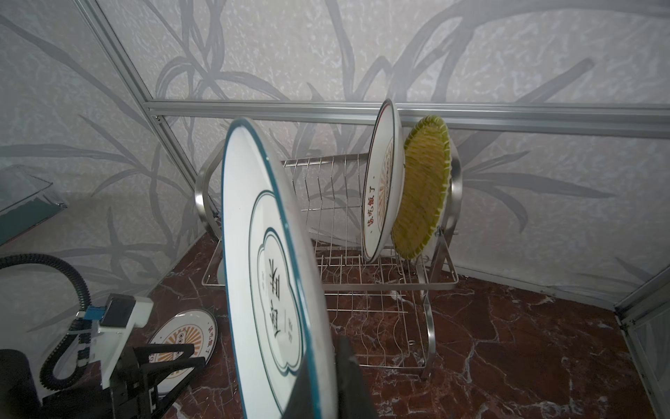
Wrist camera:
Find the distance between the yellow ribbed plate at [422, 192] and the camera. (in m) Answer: Measured from the camera, the yellow ribbed plate at [422, 192] is 0.301 m away.
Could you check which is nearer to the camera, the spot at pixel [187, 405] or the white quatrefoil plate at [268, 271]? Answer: Of the spot at pixel [187, 405] and the white quatrefoil plate at [268, 271], the camera is closer to the white quatrefoil plate at [268, 271].
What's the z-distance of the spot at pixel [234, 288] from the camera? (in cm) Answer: Along the camera's viewing axis, the spot at pixel [234, 288] is 21.7 cm out.
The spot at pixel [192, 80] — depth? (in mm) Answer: From the viewpoint of this photo, the spot at pixel [192, 80] is 586 mm away.
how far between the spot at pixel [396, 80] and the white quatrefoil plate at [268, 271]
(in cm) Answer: The direct distance between the spot at pixel [396, 80] and the white quatrefoil plate at [268, 271] works out to 39.5 cm.
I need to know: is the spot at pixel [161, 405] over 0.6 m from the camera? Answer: no
